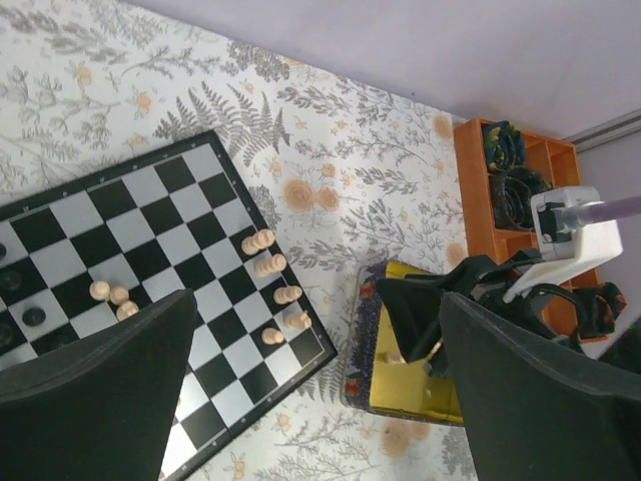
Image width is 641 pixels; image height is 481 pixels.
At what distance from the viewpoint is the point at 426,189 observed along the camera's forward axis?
62.5cm

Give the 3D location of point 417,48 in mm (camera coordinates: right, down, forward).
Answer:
(121, -241, 540)

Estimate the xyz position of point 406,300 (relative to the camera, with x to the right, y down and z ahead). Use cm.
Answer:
(6.6, 4.6, 33.1)

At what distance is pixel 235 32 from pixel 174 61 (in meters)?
0.085

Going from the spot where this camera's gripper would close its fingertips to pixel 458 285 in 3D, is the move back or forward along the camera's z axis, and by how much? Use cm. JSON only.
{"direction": "forward", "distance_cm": 13.0}

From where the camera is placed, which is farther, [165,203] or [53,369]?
[165,203]

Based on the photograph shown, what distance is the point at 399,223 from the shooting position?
1.920 feet

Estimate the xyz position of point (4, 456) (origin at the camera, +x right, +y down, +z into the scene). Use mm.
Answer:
(-45, 31, 61)

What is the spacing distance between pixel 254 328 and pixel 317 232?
0.464 ft

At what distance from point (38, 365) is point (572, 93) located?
0.756m

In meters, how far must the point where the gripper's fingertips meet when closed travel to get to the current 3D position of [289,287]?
0.286

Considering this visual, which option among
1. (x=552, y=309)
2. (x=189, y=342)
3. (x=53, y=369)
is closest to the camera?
(x=53, y=369)

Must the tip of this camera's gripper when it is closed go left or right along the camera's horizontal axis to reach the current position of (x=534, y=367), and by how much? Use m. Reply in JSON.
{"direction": "right", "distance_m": 0.042}

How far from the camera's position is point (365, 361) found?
18.30 inches

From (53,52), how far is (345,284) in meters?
0.383

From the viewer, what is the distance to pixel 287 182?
1.676ft

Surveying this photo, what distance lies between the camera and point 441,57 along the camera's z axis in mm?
559

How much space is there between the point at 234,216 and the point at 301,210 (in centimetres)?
9.2

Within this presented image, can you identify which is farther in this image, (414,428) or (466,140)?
(466,140)

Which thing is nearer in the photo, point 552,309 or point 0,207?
point 0,207

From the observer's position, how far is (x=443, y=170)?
0.651 m

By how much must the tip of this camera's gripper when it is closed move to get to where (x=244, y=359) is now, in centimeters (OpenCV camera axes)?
(-7.5, 9.7, 27.8)

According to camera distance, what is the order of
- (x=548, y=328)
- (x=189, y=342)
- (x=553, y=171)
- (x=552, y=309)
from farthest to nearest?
(x=553, y=171) → (x=552, y=309) → (x=548, y=328) → (x=189, y=342)

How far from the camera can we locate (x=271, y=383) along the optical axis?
0.435 meters

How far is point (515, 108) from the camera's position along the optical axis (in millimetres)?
690

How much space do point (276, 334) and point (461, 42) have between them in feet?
1.357

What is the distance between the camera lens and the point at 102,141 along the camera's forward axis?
41.6 centimetres
